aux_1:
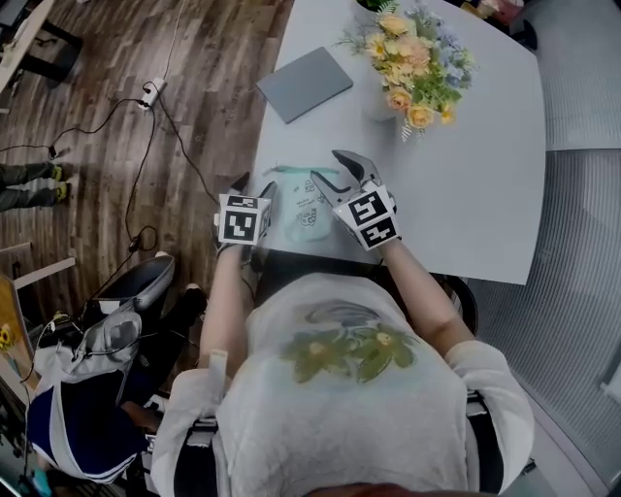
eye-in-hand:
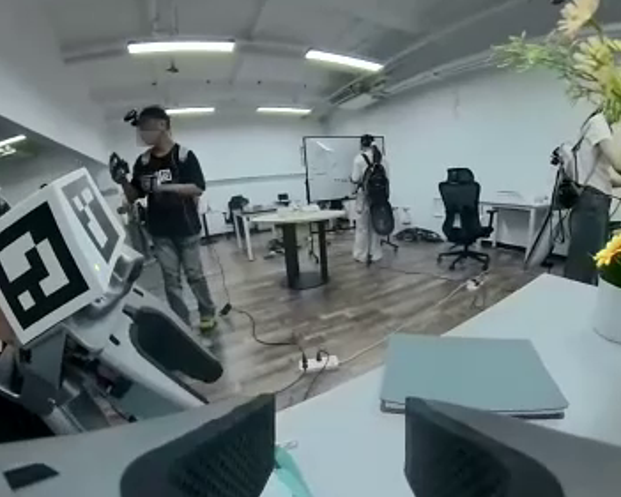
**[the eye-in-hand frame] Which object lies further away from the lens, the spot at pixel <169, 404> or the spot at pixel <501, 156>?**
The spot at pixel <501, 156>.

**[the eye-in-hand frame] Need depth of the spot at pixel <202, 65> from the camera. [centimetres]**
359 centimeters.

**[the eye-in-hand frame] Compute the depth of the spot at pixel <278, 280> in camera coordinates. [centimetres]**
287 centimeters.

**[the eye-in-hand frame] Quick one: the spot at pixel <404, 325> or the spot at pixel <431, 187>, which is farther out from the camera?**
The spot at pixel <431, 187>.

